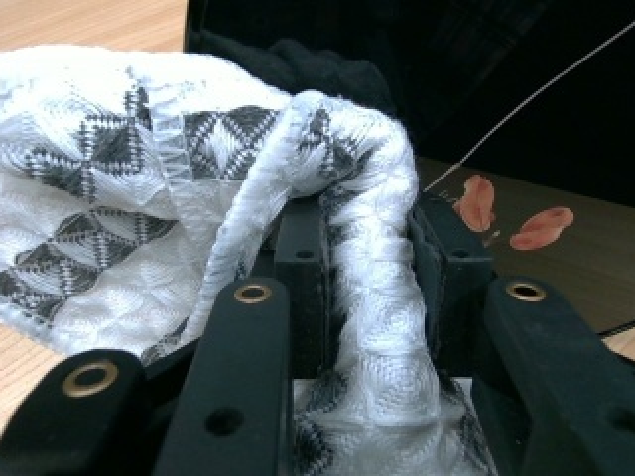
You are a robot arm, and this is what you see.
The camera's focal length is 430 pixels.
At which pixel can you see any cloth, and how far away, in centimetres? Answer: (110, 199), 9 centimeters
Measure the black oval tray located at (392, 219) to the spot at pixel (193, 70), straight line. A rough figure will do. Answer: I can't find the black oval tray in this picture.
